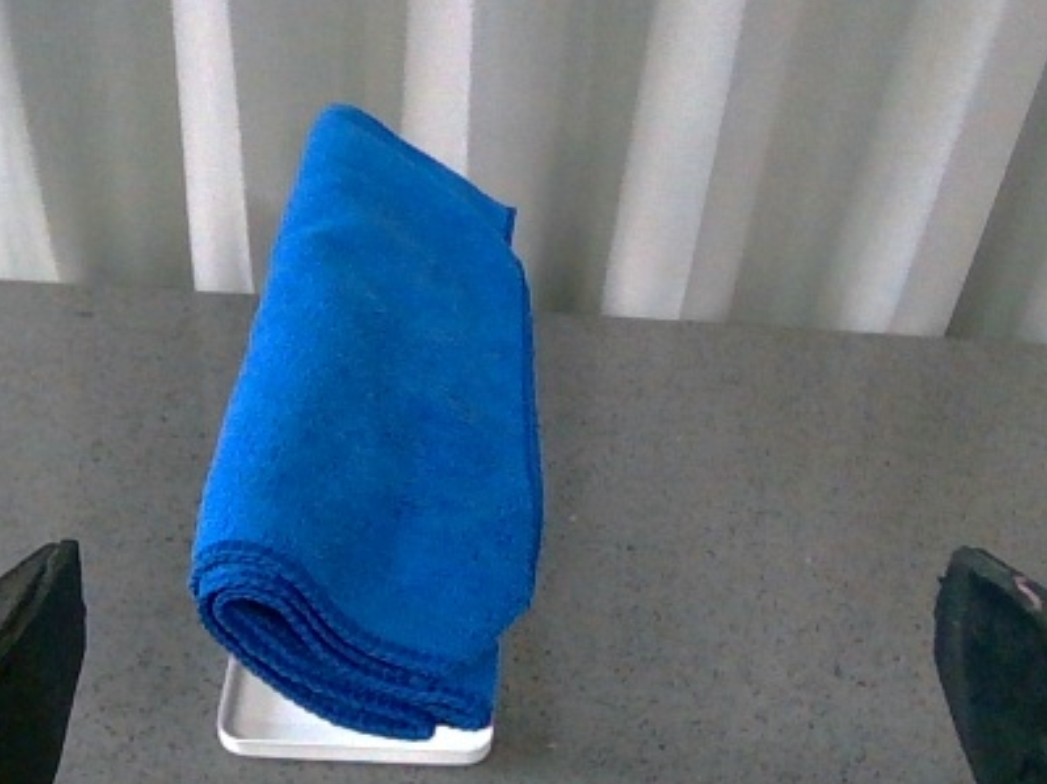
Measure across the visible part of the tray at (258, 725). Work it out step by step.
Real span ≈ 9.5 cm
Opposite edges: (220, 702), (456, 765)
Span in pixels = √((456 - 220)² + (765 - 702)²) = 244 px
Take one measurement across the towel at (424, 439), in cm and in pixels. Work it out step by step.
Real span ≈ 10.9 cm
Opposite edges: (237, 384), (539, 473)
Span in pixels = √((539 - 237)² + (473 - 384)²) = 315 px
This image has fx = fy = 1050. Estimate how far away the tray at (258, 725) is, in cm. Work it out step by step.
Depth = focal length · real span / span in pixels = 1050 · 9.5 / 244 = 40.9 cm
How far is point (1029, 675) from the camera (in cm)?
8.6
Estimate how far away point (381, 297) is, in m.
0.407
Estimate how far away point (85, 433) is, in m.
0.570
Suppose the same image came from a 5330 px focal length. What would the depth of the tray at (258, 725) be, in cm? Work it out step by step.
Depth = focal length · real span / span in pixels = 5330 · 9.5 / 244 = 207.5 cm
